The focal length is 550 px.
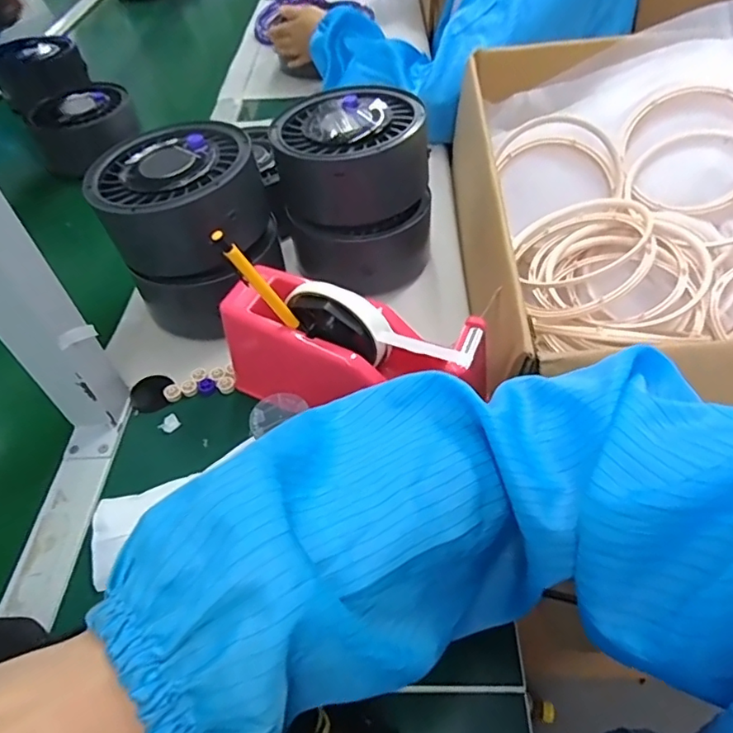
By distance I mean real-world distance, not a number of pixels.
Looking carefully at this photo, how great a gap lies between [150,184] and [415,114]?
23.1cm

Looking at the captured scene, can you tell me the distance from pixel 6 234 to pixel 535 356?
1.105 ft

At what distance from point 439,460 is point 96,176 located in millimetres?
379

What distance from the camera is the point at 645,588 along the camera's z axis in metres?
0.186

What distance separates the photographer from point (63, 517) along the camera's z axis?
40.6 centimetres

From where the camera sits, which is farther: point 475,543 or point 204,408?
point 204,408

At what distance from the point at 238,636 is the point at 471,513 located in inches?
4.27

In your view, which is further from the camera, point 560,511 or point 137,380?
point 137,380

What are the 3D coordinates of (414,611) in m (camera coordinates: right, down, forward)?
(0.019, 0.097, 0.218)

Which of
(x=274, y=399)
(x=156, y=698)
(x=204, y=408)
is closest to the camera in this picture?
(x=156, y=698)

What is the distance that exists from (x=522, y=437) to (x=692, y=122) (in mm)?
532

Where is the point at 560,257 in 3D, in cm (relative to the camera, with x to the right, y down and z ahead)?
(19.5, -11.0, 55.6)

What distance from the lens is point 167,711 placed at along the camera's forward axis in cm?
16.0

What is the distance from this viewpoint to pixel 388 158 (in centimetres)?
49.8

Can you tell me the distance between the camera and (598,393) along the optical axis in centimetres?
23.9

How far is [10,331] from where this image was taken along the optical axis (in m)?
0.373

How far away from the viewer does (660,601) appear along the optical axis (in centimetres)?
18.4

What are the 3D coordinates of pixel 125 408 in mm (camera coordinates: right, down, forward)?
(-204, 35, 468)

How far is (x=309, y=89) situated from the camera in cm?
86.5

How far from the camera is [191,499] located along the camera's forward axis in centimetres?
18.9

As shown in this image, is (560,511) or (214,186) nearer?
(560,511)

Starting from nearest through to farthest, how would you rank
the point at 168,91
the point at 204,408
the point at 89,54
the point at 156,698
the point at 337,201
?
the point at 156,698 < the point at 204,408 < the point at 337,201 < the point at 89,54 < the point at 168,91

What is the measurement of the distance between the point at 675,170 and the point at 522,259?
176mm
